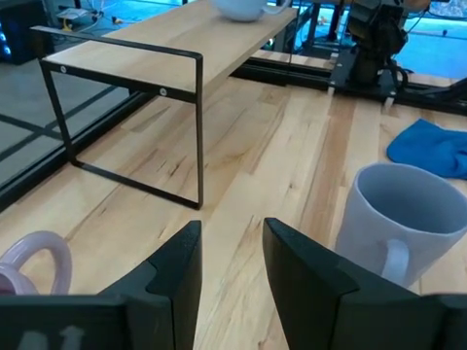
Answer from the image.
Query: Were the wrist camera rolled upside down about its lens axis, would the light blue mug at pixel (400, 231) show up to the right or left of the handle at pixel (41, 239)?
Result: left
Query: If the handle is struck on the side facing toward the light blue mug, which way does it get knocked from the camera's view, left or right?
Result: left
